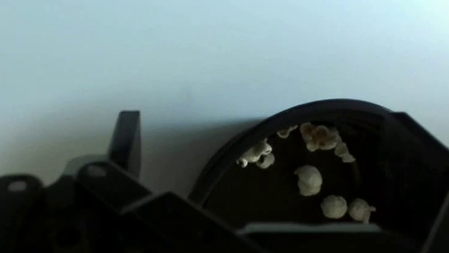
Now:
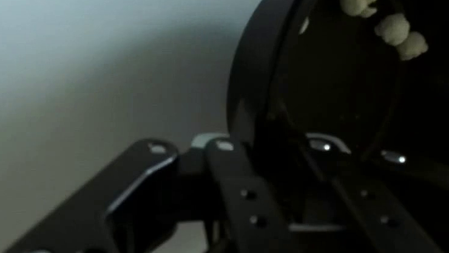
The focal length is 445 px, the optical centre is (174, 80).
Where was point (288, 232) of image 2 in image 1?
on the gripper
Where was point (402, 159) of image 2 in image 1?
on the gripper
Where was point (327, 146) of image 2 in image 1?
on the gripper
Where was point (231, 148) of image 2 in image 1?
on the gripper
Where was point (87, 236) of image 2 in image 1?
on the gripper
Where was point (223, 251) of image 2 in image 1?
on the gripper
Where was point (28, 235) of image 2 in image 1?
on the gripper
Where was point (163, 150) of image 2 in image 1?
on the gripper
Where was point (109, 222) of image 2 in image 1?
on the gripper
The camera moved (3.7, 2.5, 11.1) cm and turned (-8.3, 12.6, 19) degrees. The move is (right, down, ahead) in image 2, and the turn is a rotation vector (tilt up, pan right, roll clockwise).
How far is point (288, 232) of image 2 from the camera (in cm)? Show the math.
Match in image 1: it moves with the camera, so can't triangulate
Depth by eye ≈ 8.5 cm
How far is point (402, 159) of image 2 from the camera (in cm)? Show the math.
Match in image 1: it moves with the camera, so can't triangulate
Depth by eye ≈ 11.9 cm
